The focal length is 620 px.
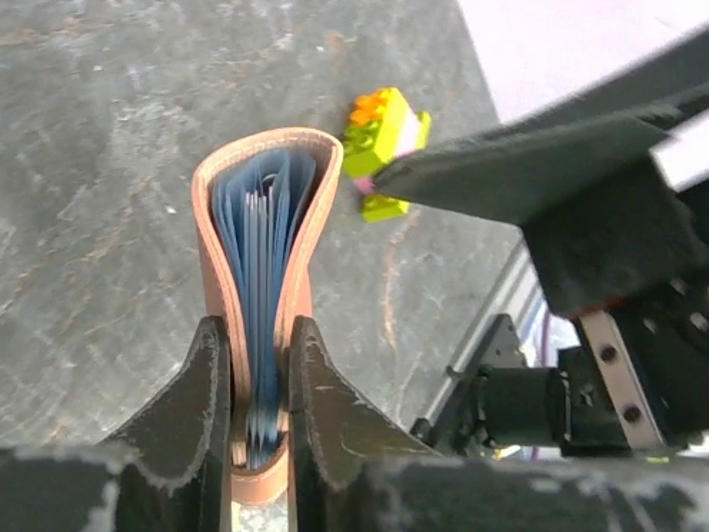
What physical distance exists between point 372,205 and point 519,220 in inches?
8.29

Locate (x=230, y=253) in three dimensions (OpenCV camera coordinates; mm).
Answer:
(-28, -3, 135)

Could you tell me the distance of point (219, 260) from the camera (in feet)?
0.437

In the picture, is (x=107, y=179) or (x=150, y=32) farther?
(x=150, y=32)

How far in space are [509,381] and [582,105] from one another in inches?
14.14

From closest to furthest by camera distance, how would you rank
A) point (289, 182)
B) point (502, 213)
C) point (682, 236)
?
point (289, 182)
point (682, 236)
point (502, 213)

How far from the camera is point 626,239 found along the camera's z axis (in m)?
0.209

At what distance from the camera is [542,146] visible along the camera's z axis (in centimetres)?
18.3

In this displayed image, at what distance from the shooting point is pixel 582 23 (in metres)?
0.642

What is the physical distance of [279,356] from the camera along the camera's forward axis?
0.119 metres

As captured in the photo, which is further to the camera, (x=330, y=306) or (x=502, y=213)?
(x=330, y=306)

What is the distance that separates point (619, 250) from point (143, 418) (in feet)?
0.562

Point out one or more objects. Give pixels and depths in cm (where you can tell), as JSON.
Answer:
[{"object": "yellow-green toy brick", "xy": [385, 145]}, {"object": "thin blue credit cards", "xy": [263, 252], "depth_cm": 13.6}]

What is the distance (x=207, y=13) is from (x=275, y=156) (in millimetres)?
233

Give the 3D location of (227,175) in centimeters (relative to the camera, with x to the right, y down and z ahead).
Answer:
(-3.1, -2.2, 14.6)

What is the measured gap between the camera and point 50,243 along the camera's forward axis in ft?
0.802

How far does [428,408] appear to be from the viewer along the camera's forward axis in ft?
1.567

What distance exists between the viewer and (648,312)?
0.708 feet
